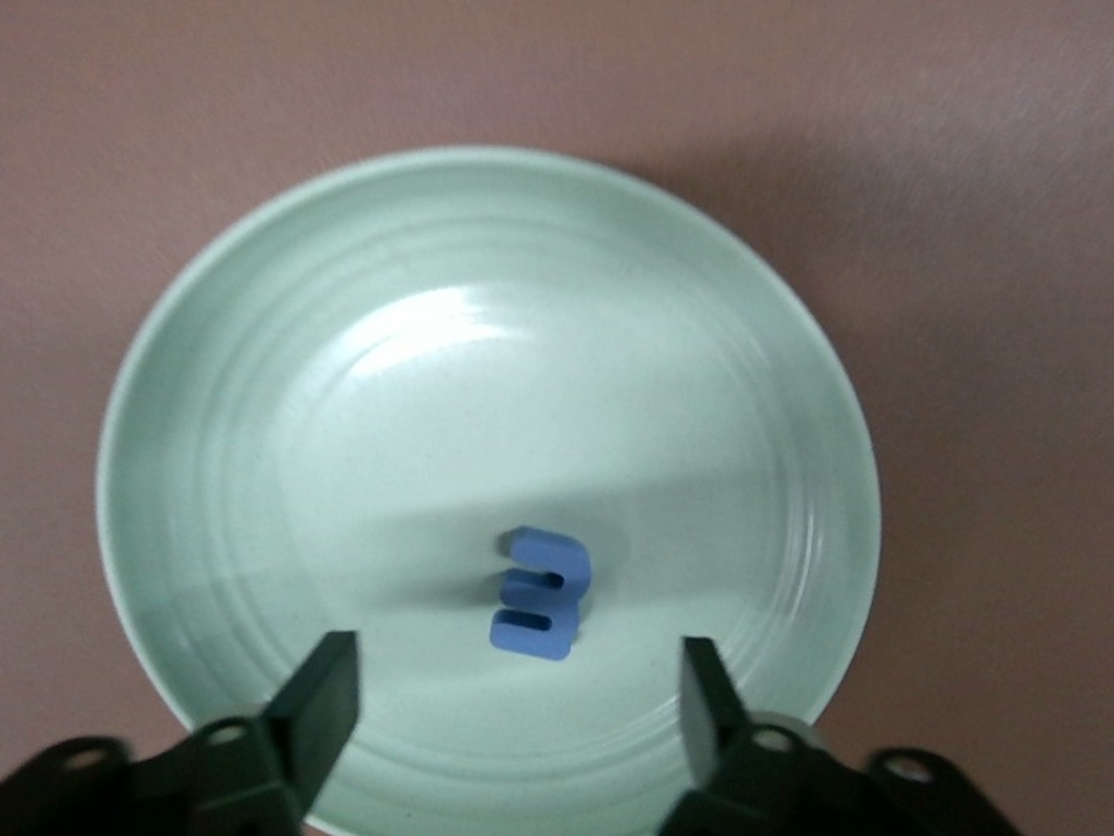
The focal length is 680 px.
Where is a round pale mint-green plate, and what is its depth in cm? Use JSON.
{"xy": [449, 347], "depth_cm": 18.2}
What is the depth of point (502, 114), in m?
0.171
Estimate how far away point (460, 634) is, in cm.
20.4
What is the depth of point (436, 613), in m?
0.202
